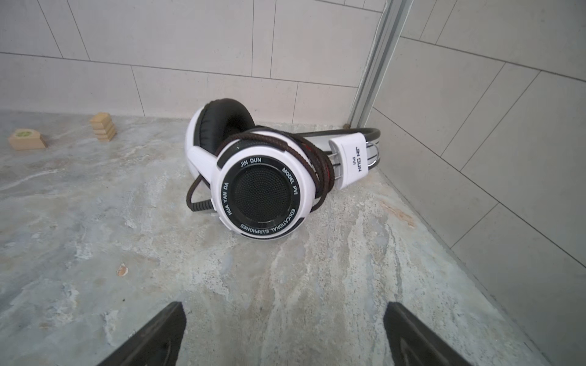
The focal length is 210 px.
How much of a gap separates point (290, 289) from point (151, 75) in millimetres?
427

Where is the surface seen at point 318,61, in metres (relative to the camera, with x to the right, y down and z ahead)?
(0.074, -0.259, 0.420)

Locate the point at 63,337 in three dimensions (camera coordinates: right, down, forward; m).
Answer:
(-0.151, 0.090, 0.140)

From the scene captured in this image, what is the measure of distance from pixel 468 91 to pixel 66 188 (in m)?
0.520

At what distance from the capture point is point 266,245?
0.711ft

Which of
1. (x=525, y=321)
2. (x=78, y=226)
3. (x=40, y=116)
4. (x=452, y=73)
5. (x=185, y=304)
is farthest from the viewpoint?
(x=40, y=116)

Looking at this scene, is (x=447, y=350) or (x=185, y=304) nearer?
(x=447, y=350)

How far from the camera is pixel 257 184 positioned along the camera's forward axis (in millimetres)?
173

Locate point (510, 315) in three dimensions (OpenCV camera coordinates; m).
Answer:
(0.273, 0.131, 0.245)

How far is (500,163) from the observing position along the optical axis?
0.826 feet

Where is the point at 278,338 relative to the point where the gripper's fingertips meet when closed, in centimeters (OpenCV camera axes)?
(-0.1, 5.1, 6.4)

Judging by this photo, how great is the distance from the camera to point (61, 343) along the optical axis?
138 millimetres

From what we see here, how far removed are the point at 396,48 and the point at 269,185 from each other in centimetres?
41.0

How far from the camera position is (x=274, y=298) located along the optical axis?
0.179 m

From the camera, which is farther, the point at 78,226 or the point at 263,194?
the point at 78,226

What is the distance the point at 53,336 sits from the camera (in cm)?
14.0

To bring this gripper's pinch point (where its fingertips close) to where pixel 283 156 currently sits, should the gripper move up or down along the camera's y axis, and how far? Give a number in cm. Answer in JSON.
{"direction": "up", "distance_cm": 8.2}

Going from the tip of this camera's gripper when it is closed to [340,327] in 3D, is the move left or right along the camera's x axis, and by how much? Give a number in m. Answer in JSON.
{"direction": "right", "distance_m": 0.049}

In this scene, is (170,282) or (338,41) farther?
(338,41)

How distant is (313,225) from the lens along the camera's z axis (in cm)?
24.4

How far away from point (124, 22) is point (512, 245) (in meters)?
0.618

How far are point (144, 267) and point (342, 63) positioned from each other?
474 mm

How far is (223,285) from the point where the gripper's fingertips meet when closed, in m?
0.102

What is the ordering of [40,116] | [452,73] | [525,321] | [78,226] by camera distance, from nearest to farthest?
1. [78,226]
2. [525,321]
3. [452,73]
4. [40,116]

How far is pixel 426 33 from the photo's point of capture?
0.336 m

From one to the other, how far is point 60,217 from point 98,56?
29.2 cm

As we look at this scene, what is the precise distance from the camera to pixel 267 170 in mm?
170
